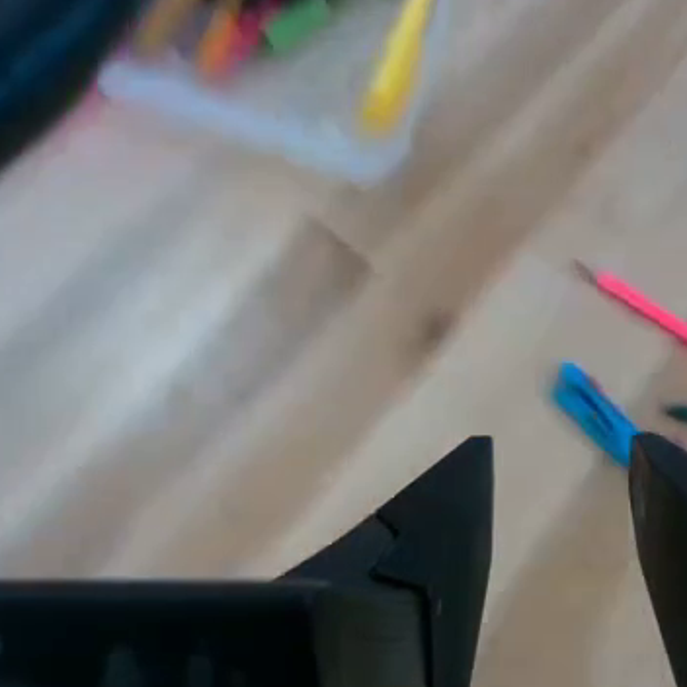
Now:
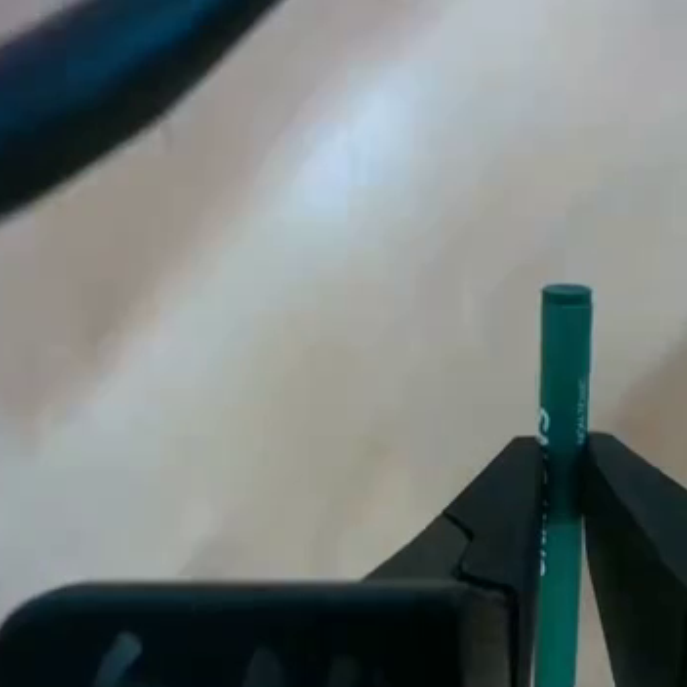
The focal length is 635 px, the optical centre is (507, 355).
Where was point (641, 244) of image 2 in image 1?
hidden
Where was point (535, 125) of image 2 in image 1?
hidden
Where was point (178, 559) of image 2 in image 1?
out of view
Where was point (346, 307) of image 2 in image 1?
hidden
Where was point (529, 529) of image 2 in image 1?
on the gripper
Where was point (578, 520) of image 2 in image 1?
on the gripper
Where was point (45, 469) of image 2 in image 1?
out of view
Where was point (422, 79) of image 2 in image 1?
[360, 476]
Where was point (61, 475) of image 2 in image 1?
out of view
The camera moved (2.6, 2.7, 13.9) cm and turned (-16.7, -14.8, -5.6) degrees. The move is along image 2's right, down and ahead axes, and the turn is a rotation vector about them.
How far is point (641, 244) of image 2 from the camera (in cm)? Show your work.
Same point in image 1: hidden, so can't triangulate
Depth by eye ≈ 13.9 cm
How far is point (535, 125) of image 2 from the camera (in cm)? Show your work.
Same point in image 1: hidden, so can't triangulate
Depth by eye ≈ 13.6 cm
